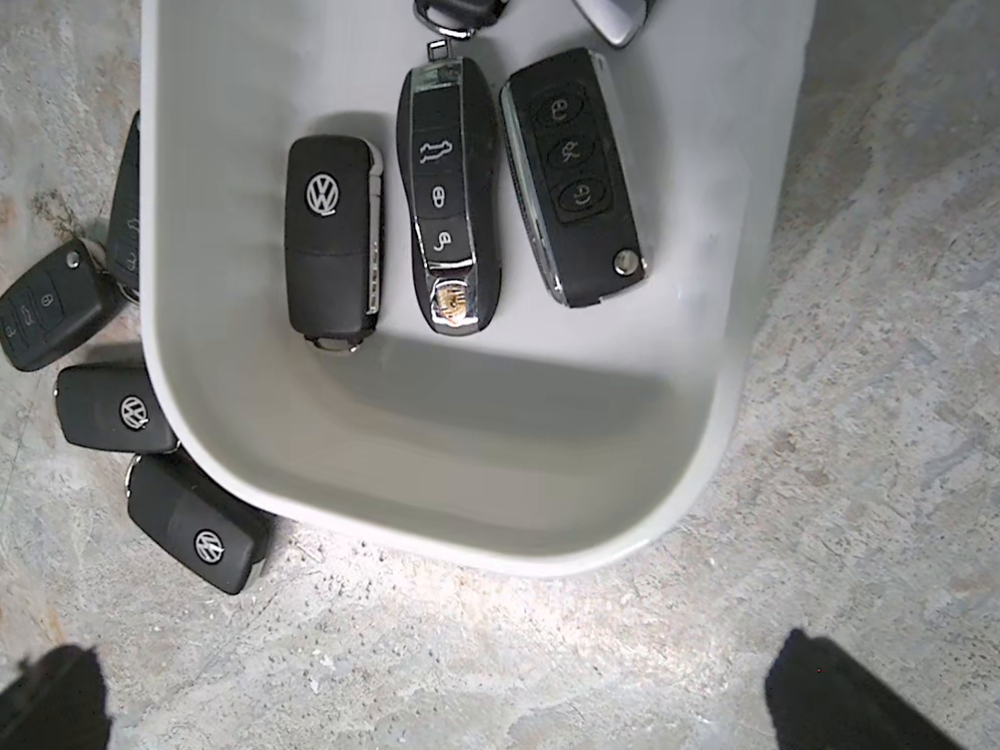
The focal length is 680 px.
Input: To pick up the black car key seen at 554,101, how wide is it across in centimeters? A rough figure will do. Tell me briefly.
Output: About 3 cm across.
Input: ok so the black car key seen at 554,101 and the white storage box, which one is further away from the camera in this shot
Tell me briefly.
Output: The white storage box.
